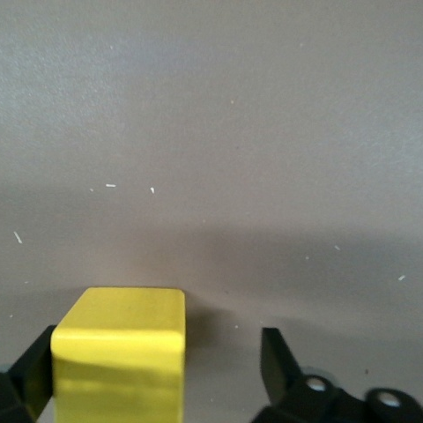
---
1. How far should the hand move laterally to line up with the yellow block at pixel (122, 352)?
left: 15 mm
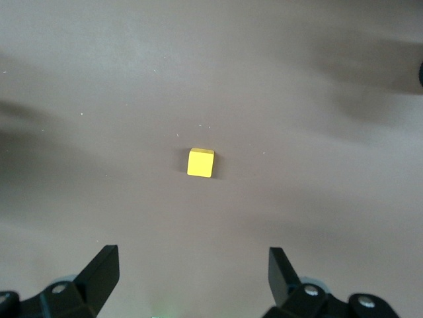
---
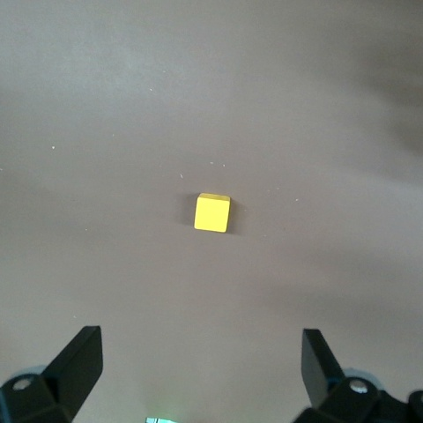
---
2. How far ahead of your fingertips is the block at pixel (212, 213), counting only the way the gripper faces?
~366 mm
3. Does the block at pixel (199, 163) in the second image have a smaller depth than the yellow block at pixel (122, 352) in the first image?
no
